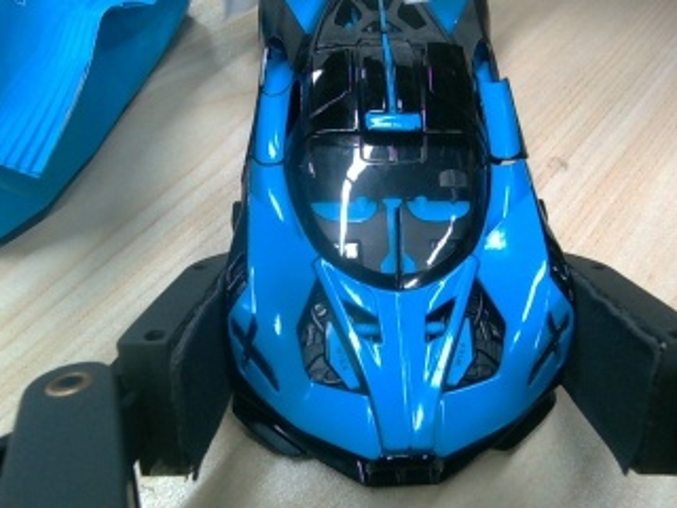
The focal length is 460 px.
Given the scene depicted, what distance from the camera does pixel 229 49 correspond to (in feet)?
0.52

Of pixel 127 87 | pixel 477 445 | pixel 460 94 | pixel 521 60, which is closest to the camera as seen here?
pixel 477 445

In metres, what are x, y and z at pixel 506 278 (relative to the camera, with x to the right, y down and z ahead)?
(0.033, 0.005, 0.088)

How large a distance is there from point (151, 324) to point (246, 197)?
4.2 cm

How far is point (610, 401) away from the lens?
0.07 m

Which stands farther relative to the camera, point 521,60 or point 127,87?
point 521,60

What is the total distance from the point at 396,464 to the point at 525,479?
0.03m

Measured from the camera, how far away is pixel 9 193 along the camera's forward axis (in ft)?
0.34

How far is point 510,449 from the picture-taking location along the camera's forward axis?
0.09 metres

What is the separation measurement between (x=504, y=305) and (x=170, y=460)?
62mm

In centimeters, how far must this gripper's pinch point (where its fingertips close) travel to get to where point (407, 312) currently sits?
2.7

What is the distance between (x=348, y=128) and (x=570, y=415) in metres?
0.08

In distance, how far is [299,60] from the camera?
0.373ft

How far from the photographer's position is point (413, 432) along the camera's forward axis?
80 millimetres

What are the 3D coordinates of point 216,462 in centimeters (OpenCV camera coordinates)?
(-2.4, 4.2, 9.3)

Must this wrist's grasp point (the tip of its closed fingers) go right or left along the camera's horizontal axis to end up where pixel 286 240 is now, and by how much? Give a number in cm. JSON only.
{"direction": "left", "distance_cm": 2.3}

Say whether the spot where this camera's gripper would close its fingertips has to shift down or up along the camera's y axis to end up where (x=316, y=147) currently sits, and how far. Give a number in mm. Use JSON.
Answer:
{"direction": "up", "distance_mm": 30}

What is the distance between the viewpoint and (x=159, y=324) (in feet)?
0.21

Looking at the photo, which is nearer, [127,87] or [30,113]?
[30,113]

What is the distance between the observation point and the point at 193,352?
65 millimetres

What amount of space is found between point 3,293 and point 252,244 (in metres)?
0.07

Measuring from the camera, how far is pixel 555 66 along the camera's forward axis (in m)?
0.16

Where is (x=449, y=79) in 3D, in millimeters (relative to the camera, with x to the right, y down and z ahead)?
(25, -39, 103)

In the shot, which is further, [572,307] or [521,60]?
[521,60]

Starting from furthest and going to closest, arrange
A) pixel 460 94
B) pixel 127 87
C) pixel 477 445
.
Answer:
pixel 127 87
pixel 460 94
pixel 477 445

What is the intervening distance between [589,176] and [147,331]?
125 mm

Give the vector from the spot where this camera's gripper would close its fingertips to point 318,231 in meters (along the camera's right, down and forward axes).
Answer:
(-0.016, -0.012, -0.019)
